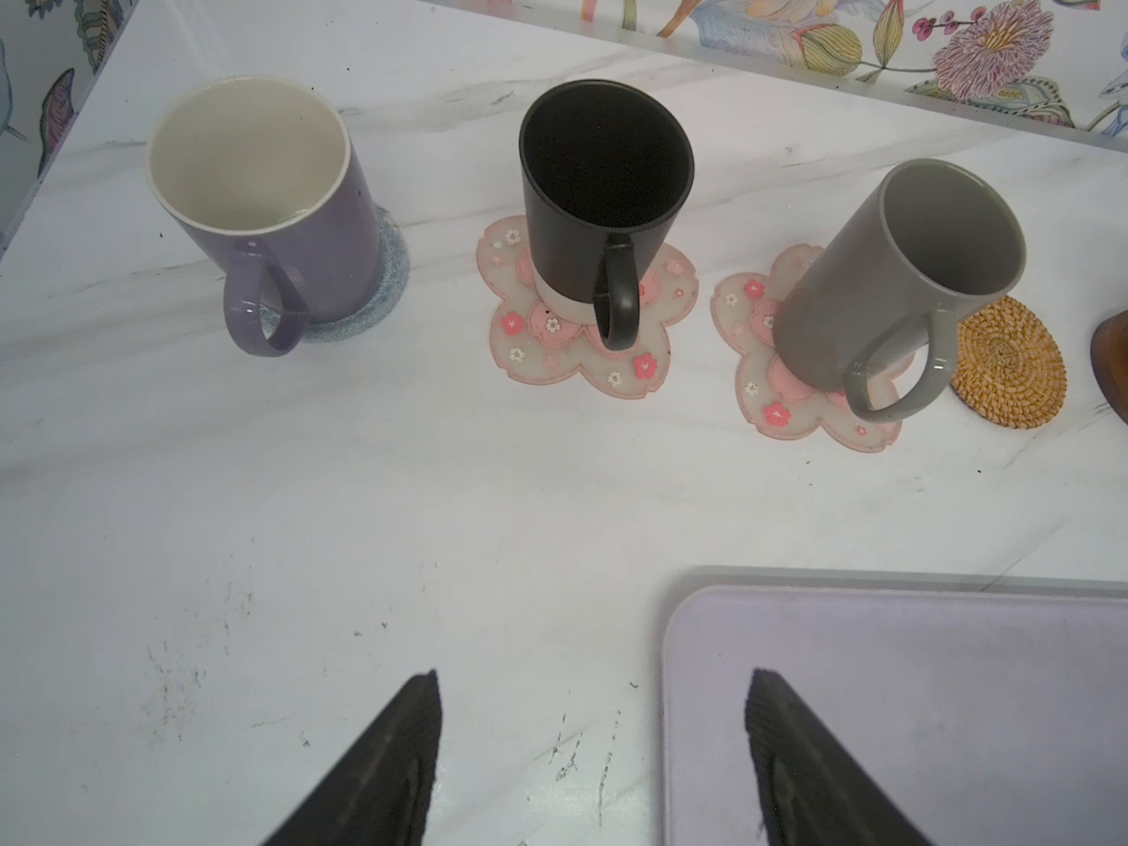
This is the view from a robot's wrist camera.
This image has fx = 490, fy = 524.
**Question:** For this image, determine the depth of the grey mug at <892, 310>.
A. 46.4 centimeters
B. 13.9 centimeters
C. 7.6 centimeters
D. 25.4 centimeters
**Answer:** D. 25.4 centimeters

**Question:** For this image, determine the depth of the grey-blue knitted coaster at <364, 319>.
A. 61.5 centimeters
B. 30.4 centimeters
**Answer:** B. 30.4 centimeters

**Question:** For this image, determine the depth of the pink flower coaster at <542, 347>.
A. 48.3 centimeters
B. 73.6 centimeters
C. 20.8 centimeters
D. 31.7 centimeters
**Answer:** D. 31.7 centimeters

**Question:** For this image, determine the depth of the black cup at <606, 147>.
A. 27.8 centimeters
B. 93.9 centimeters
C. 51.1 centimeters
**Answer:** A. 27.8 centimeters

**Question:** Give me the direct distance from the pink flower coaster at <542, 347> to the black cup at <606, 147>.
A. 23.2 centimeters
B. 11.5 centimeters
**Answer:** B. 11.5 centimeters

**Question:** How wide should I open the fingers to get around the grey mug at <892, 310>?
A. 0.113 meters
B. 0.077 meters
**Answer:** B. 0.077 meters

